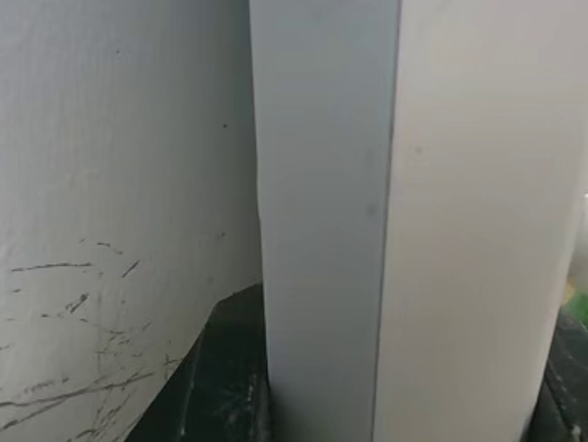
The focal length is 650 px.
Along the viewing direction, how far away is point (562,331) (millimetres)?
Somewhere near 73 millimetres.
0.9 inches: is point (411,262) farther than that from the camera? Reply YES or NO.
YES
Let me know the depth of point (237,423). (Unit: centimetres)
Approximately 6.2 centimetres.
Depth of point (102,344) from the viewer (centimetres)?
9.2 centimetres from the camera.
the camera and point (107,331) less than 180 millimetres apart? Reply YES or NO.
YES
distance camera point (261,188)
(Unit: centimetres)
I'd estimate 5.9 centimetres.
